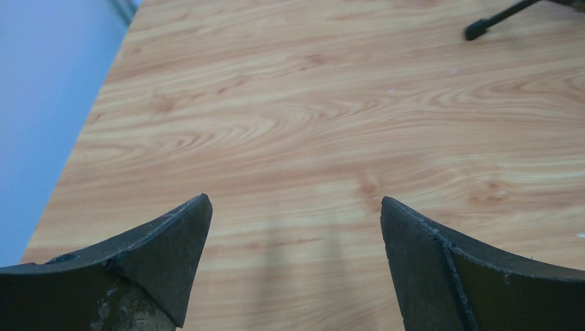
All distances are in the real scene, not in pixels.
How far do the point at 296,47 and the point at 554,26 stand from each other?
0.883 feet

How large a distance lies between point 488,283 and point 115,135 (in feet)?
1.238

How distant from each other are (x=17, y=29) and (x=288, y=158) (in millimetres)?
339

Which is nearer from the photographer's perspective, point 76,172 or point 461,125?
point 461,125

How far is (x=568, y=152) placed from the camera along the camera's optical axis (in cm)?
22.8

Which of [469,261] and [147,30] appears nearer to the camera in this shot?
[469,261]

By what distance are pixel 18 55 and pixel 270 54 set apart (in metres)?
0.276

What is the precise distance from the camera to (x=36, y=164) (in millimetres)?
319

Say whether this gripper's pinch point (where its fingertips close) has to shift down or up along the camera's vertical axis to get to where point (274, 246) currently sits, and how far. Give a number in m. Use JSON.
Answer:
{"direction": "down", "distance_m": 0.044}

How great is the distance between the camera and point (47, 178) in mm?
325

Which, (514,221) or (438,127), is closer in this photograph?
(514,221)

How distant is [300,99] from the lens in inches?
12.33

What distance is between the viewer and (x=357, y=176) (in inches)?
9.94

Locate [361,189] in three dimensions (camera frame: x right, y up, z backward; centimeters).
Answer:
(5.3, -1.7, -24.5)

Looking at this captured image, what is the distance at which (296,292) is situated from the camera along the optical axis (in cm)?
21.2

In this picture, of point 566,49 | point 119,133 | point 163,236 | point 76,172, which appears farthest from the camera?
point 119,133

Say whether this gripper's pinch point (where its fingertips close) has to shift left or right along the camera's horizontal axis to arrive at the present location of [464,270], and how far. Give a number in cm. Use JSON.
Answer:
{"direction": "right", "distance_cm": 4.5}

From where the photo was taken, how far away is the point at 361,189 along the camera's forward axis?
24.5 centimetres

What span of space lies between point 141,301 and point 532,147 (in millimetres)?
283

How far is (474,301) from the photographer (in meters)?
0.072

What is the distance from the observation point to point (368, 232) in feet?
0.740

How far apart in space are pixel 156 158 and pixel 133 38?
0.260 meters

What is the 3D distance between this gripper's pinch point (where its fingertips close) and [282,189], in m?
0.111

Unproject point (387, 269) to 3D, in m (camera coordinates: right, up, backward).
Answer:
(0.063, -0.071, -0.209)

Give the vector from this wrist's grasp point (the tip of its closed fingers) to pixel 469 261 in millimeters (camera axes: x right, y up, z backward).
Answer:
(45, -6, 74)

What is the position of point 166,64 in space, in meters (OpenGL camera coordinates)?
(-0.176, 0.139, -0.397)

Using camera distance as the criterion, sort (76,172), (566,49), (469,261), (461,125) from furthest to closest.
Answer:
1. (76,172)
2. (566,49)
3. (461,125)
4. (469,261)
